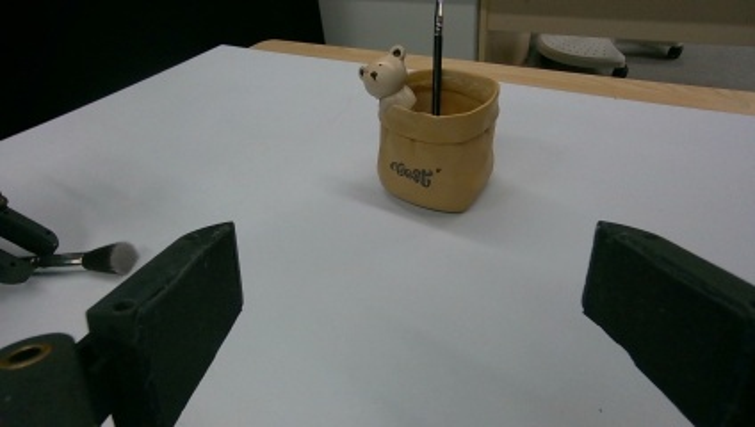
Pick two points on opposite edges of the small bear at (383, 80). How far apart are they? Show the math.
Actual span ~ 2.7 cm
Endpoints: (364, 86), (407, 75)
Span in the image = sqrt((407 - 364)**2 + (86 - 75)**2) = 44 px
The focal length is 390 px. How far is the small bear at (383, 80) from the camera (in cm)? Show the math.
Depth = focal length * actual span / span in the image = 390 * 2.7 / 44 = 23.9 cm
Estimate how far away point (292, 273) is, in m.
0.250
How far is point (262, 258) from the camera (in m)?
0.264
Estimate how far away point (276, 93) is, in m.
0.477
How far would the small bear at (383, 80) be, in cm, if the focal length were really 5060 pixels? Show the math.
Depth = focal length * actual span / span in the image = 5060 * 2.7 / 44 = 310.5 cm
